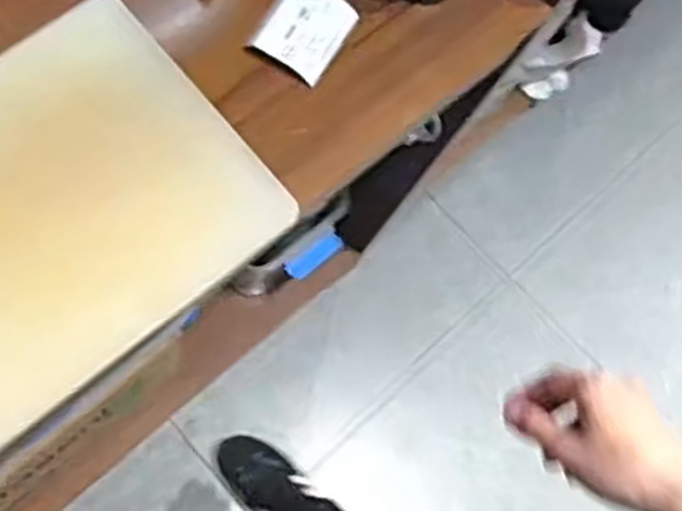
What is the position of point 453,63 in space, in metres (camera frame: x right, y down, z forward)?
(0.092, -0.163, 0.752)

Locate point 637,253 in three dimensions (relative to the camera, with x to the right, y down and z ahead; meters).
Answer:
(0.519, -0.008, 1.683)

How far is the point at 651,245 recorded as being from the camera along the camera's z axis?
5.553ft

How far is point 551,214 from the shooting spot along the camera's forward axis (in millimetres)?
1624

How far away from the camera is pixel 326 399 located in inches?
57.29

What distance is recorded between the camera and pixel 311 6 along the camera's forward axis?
69.8 centimetres

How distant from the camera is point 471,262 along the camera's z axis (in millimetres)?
1537

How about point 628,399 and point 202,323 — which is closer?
point 628,399

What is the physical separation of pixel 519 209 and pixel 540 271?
11.3cm

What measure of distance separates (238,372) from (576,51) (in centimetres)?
76.7

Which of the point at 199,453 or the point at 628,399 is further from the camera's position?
the point at 199,453

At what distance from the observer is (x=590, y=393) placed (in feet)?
1.85

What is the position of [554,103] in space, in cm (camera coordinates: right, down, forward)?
(36.8, -27.2, 161.6)

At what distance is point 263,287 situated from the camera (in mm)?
1383

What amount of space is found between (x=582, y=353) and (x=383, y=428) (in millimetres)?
366

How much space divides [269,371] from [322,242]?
0.855 ft

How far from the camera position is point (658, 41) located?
171.1cm

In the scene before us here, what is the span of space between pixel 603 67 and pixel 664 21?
0.511ft

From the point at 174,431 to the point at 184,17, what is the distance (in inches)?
33.49

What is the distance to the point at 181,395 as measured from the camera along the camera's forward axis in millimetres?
1380
